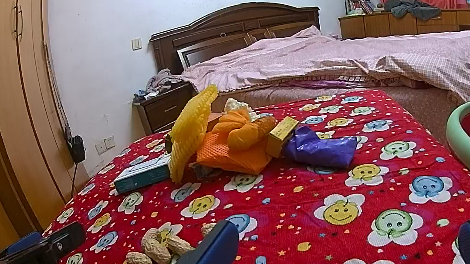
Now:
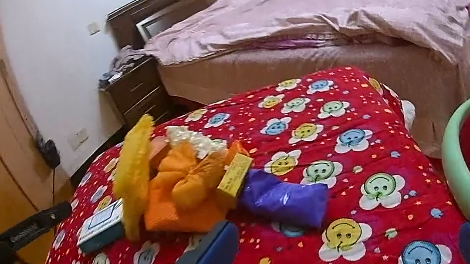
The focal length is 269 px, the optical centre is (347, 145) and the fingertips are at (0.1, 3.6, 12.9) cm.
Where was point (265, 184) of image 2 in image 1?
[307, 137]
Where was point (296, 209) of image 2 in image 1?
[331, 151]
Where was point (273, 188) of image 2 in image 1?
[313, 141]
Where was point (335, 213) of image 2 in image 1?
[360, 161]
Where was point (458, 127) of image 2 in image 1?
[460, 113]
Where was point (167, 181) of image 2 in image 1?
[224, 129]
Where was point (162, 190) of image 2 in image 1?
[218, 135]
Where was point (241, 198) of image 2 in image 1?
[285, 147]
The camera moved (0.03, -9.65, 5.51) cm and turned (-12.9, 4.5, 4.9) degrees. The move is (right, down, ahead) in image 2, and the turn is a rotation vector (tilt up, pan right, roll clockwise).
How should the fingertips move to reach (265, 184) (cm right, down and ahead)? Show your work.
In image 1: (307, 137)
Lens distortion: small
With the camera's turn undone = (307, 137) rotated by (12.9, -4.5, -4.9) degrees = (280, 79)
Disparity in y = 79 − 184 = -105 px
Pixels from centre = 79 − 145 = -66 px
Depth = (focal length × move down − pixels from centre × move ahead) ÷ disparity = (269 × (-9.65) − (-66) × 5.51) ÷ (-105) = (-2595.85 − (-363.66)) ÷ (-105) = -2232.19 ÷ (-105) = 21.3 cm
Right of the camera ≈ -6.8 cm
Down from the camera ≈ 3.2 cm
From the fingertips = (right, down, depth) − fingertips = (-6.8, 3.2, 21.3) − (0.1, 3.6, 12.9) = (-6.9, -0.4, 8.4) cm
If I closed now, would that point be between the fingertips? no
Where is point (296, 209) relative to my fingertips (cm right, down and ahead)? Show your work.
In image 1: (331, 151)
Lens distortion: small
With the camera's turn undone = (331, 151) rotated by (12.9, -4.5, -4.9) degrees = (307, 92)
Disparity in y = 92 − 209 = -117 px
Pixels from centre = 92 − 145 = -53 px
Depth = (focal length × move down − pixels from centre × move ahead) ÷ disparity = (269 × (-9.65) − (-53) × 5.51) ÷ (-117) = (-2595.85 − (-292.03)) ÷ (-117) = -2303.82 ÷ (-117) = 19.7 cm
Right of the camera = (x − centre x) × depth ÷ focal length = (296 − 347) × 19.7 ÷ 269 = -3.7 cm
Down from the camera = (y − centre y) × depth ÷ focal length = (209 − 145) × 19.7 ÷ 269 = 4.7 cm
From the fingertips = (right, down, depth) − fingertips = (-3.7, 4.7, 19.7) − (0.1, 3.6, 12.9) = (-3.8, 1.1, 6.8) cm
If I closed now, would that point be between the fingertips? no
